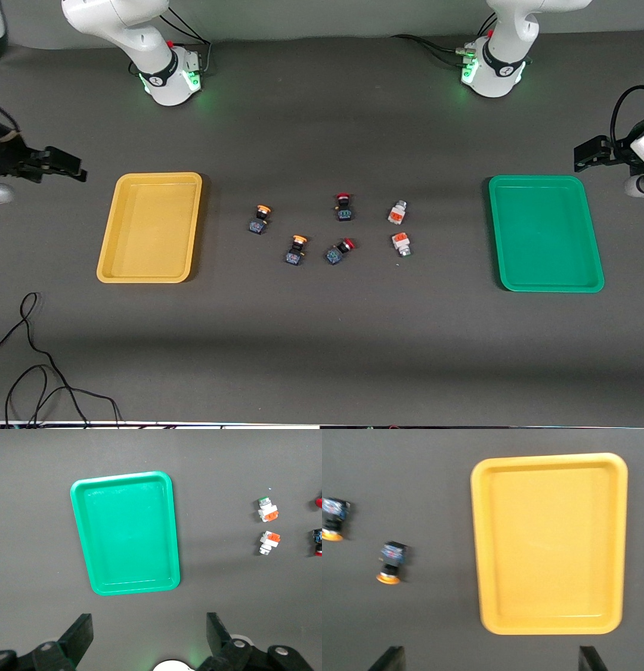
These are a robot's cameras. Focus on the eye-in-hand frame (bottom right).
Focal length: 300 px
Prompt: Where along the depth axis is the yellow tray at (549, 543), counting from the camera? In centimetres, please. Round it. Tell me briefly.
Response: 56 cm from the camera.

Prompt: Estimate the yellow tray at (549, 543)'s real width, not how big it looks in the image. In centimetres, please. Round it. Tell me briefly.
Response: Just about 27 cm.

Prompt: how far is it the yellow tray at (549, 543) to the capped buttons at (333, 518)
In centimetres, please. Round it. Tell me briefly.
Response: That's roughly 42 cm.

